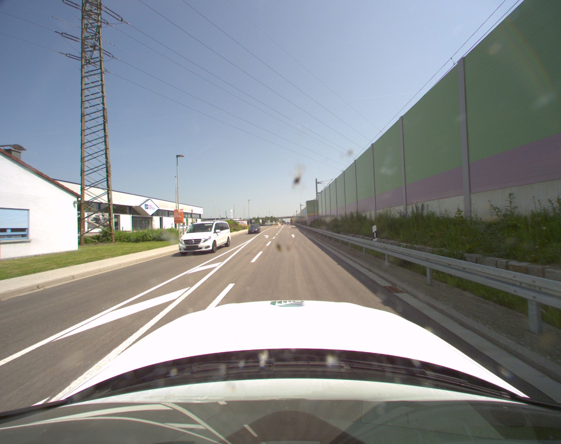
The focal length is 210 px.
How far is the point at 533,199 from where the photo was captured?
5.17 m

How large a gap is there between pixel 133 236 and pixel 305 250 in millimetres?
20601

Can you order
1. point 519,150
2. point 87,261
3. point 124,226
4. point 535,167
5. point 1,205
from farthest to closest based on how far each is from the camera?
1. point 124,226
2. point 1,205
3. point 87,261
4. point 519,150
5. point 535,167

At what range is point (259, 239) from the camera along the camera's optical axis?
2022 cm

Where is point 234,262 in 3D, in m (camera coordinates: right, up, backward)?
(-2.03, -1.66, -8.50)

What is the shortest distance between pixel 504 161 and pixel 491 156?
44cm

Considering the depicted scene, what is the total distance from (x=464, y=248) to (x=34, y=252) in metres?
21.2

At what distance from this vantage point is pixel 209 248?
482 inches

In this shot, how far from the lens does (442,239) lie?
6838mm

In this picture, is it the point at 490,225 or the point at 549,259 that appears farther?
the point at 490,225

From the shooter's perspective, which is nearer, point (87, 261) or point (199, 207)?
point (87, 261)

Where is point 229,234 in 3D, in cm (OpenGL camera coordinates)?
(-411, -101, -1584)

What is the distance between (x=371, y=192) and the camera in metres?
15.0

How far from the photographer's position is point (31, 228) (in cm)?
1264

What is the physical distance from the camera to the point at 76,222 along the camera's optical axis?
15302mm

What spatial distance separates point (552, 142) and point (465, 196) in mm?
2526

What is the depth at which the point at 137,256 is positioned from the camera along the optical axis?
1155cm

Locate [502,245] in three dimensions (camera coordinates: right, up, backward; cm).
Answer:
(509, -57, -489)

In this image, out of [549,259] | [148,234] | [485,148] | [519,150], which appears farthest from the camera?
[148,234]

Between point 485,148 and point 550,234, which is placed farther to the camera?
point 485,148

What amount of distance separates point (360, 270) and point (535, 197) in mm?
4577

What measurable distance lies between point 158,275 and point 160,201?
45302mm

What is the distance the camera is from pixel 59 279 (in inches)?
272
